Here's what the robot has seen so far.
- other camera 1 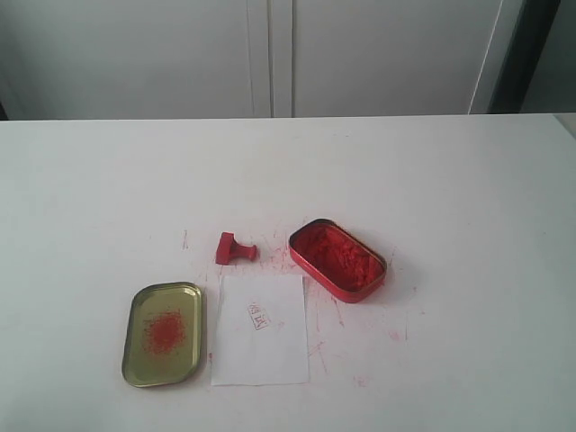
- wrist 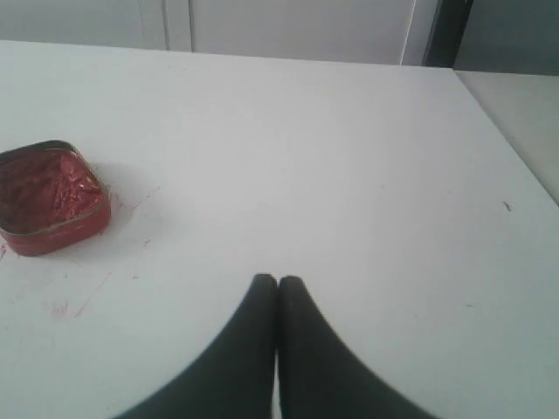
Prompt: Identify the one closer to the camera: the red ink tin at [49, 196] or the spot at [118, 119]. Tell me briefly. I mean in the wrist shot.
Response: The red ink tin at [49, 196] is in front.

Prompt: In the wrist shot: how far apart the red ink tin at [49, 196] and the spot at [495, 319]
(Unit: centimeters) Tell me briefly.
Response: Roughly 37.4 cm.

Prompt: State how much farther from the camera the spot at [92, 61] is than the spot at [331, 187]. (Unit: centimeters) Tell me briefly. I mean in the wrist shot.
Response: That's about 22.3 cm.

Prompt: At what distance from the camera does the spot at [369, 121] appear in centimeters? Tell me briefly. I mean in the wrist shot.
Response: Somewhere near 53.0 cm.

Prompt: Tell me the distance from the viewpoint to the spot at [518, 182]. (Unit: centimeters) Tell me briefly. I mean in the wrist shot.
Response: I'd say 44.0 cm.

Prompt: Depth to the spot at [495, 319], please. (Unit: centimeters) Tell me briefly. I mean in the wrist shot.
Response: Depth: 30.6 cm.

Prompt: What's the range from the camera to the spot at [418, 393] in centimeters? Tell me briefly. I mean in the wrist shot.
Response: The camera is 26.4 cm from the spot at [418, 393].

